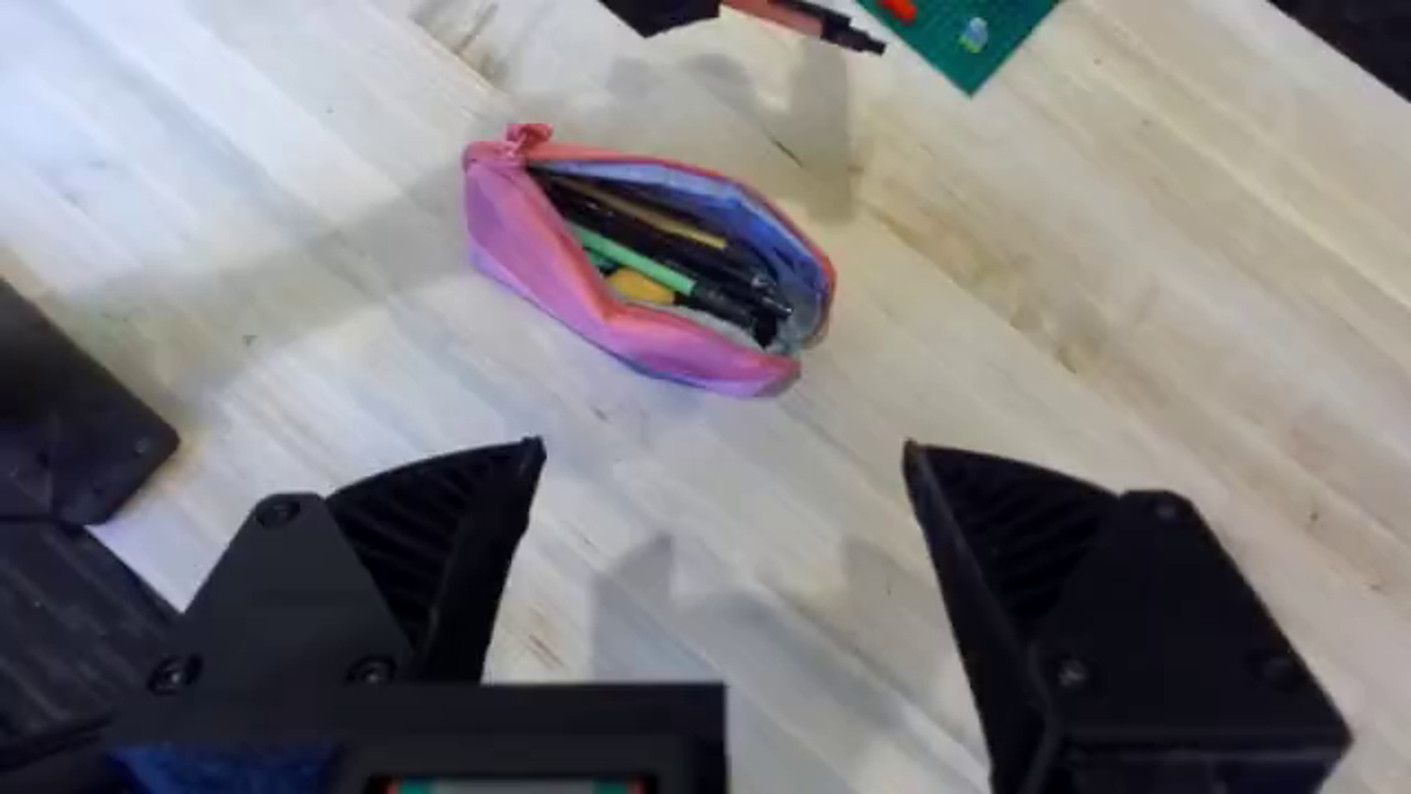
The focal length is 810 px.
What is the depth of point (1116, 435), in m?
0.508
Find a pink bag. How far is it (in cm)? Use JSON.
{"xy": [697, 351], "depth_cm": 42.3}
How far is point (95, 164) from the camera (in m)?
0.502
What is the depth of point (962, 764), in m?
0.469
